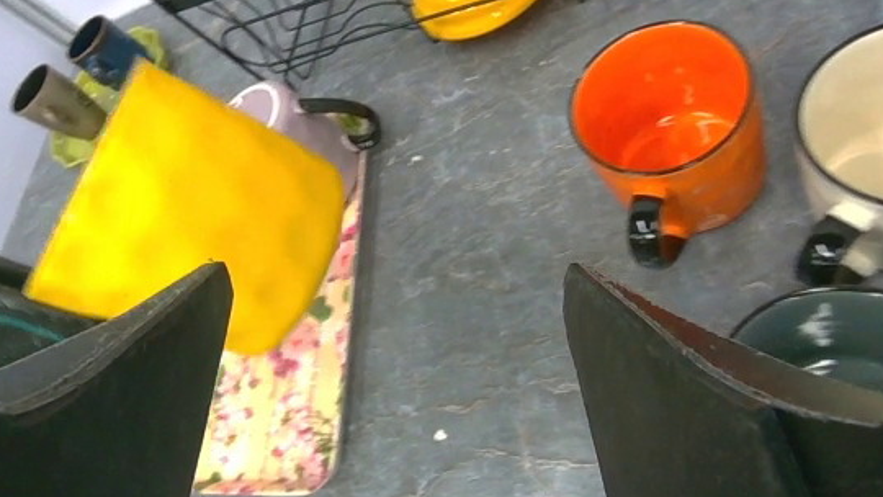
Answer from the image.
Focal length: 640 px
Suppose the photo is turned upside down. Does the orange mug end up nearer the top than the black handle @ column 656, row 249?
No.

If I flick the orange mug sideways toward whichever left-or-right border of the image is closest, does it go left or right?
Right.

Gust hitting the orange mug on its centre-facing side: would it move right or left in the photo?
Right.

